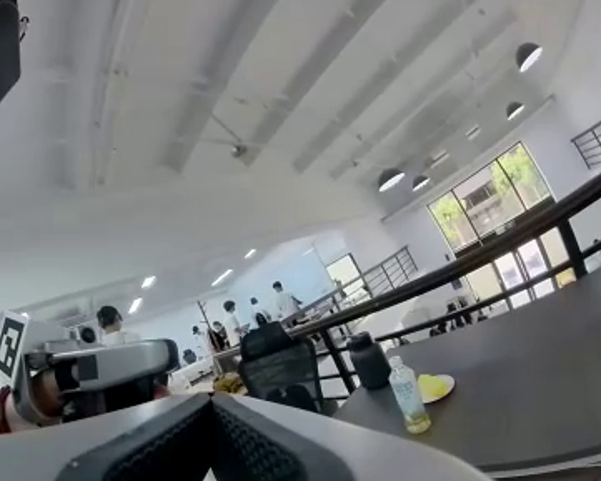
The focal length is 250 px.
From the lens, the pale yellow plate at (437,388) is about 43.4 centimeters away.
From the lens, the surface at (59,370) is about 11.7 centimeters away.
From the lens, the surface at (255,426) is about 7.3 centimeters away.
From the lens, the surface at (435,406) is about 39.0 centimeters away.
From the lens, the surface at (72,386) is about 11.6 centimeters away.
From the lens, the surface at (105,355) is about 13.1 centimeters away.
